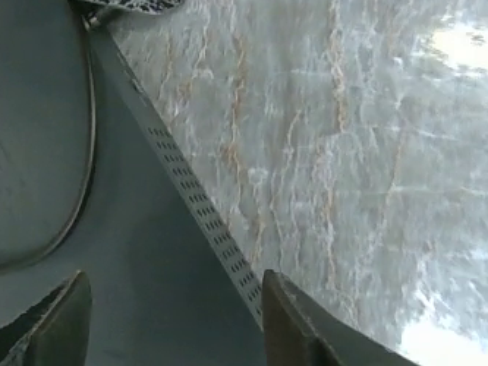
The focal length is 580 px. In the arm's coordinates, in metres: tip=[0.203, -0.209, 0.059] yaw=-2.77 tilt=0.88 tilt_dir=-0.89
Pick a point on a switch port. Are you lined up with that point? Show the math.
Switch port: at (200, 202)
Where the gripper would land if lowered vertically: (204, 273)
Gap right in the image ≈ -0.006 m
Gap up in the image ≈ 0.021 m
Image right, in the arm's axes = (cos(yaw), sin(yaw)) = (cos(-2.77), sin(-2.77)) = (-0.932, -0.363)
Image up, in the arm's axes = (-sin(yaw), cos(yaw)) = (0.363, -0.932)
Move = gap right × image right + gap up × image up = -0.006 × (-0.932, -0.363) + 0.021 × (0.363, -0.932) = (0.013, -0.017) m
Goal = tip + move = (0.203, -0.209) + (0.013, -0.017) = (0.216, -0.226) m
Distance to move = √(0.013² + (-0.017)²) = 0.021 m
Lined up (within 0.02 m)? 0.021 ≥ 0.02, so no
